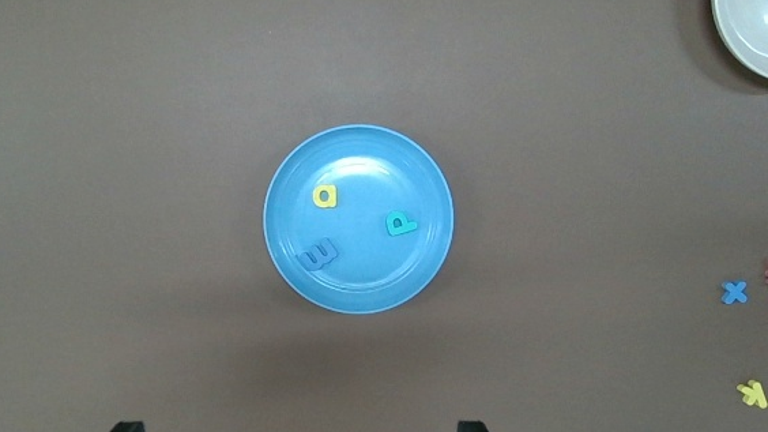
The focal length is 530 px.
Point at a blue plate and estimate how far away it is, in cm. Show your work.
Pixel: (357, 214)
Endpoints: (264, 219), (452, 219)
Apparent size = 452 - 264 = 188 px
True size ≈ 19.6 cm
Depth = focal length · true size / apparent size = 530 · 19.6 / 188 = 55.3 cm
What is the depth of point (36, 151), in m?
0.560
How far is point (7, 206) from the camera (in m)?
0.567
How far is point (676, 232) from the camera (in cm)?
57.5
